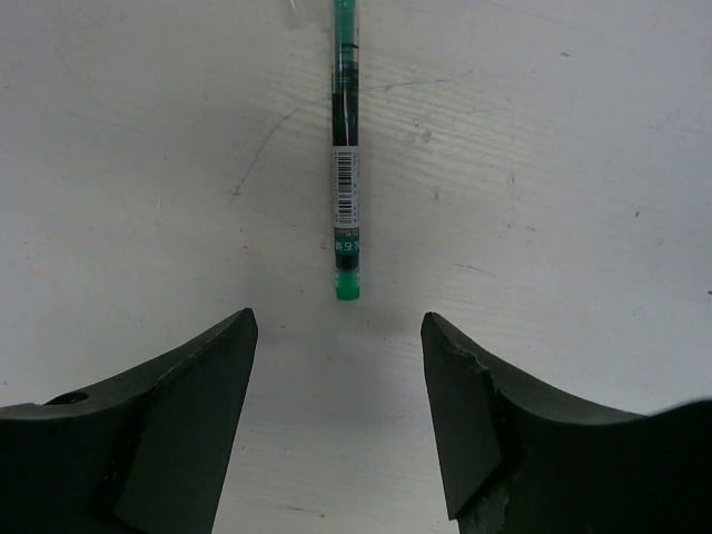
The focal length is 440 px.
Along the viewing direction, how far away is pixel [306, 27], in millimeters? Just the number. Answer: 153
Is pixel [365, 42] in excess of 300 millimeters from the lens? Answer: No
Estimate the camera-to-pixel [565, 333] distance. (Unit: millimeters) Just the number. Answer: 187
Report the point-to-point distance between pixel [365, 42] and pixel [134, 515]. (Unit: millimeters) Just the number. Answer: 154
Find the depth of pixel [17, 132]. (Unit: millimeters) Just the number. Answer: 159
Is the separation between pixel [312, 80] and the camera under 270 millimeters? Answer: Yes
